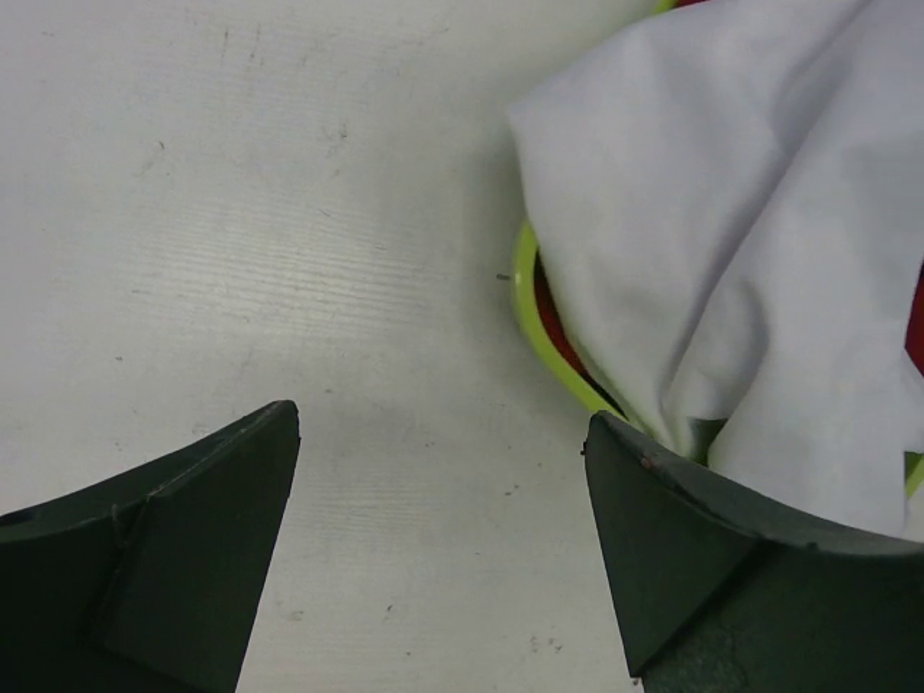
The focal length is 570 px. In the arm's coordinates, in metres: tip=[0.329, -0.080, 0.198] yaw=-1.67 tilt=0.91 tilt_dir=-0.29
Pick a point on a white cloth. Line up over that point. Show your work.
White cloth: pixel (724, 162)
Where the gripper would land: (378, 383)
Gap right in the image ≈ 0.136 m
Gap up in the image ≈ 0.101 m
Image right, in the arm's axes = (cos(yaw), sin(yaw)) = (cos(-1.67), sin(-1.67)) = (-0.099, -0.995)
Image up, in the arm's axes = (-sin(yaw), cos(yaw)) = (0.995, -0.099)
Move = gap right × image right + gap up × image up = 0.136 × (-0.099, -0.995) + 0.101 × (0.995, -0.099) = (0.087, -0.145) m
New position = tip + move = (0.329, -0.080) + (0.087, -0.145) = (0.416, -0.225) m
Distance to move = √(0.087² + (-0.145)²) = 0.169 m
Already lined up (within 0.02 m)? 0.169 ≥ 0.02, so no
